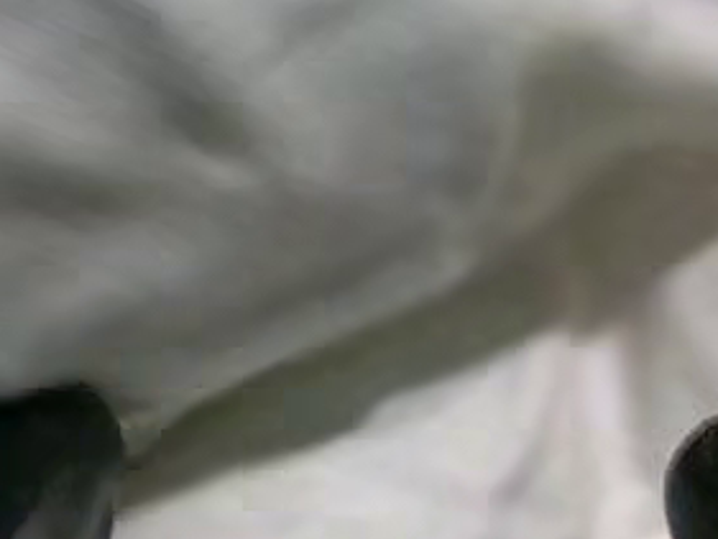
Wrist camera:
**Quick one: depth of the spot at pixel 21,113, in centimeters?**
6.7 cm

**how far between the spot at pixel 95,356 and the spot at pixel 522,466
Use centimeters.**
6.7 cm

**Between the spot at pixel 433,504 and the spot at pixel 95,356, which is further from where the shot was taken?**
the spot at pixel 433,504

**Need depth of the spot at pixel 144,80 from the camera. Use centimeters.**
6.9 cm

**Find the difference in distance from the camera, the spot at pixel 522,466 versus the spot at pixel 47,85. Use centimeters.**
6.4 cm

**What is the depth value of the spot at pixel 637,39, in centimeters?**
8.4 cm

